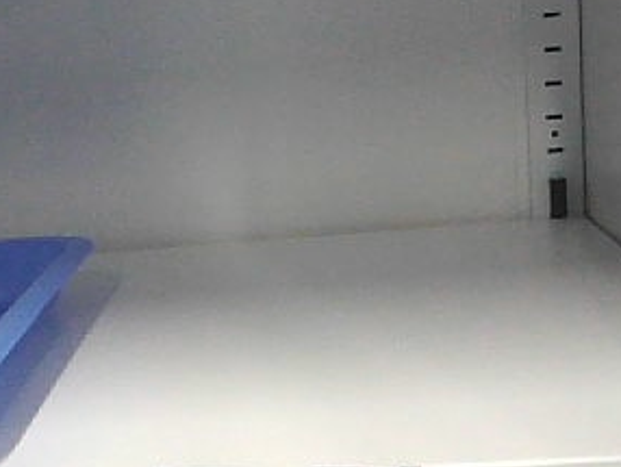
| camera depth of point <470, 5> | 64 cm |
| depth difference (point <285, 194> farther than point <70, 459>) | 32 cm |
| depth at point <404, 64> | 65 cm |
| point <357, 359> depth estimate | 42 cm |
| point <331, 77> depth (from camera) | 65 cm |
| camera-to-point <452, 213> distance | 67 cm |
